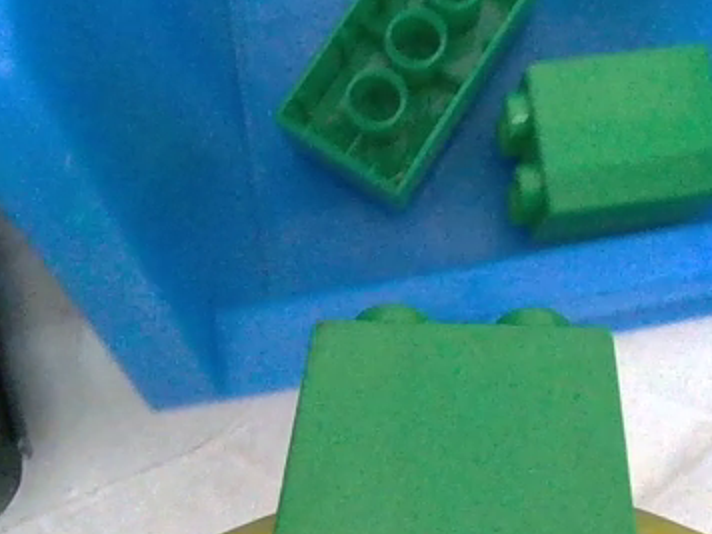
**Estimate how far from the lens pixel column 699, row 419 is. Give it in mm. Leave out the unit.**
178

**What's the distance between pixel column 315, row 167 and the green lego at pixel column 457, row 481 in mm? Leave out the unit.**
127

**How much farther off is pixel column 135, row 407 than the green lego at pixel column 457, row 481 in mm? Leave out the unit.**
117

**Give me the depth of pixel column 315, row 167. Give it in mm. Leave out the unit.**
190

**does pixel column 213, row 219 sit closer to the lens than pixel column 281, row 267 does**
yes

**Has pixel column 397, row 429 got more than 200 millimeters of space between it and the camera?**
no

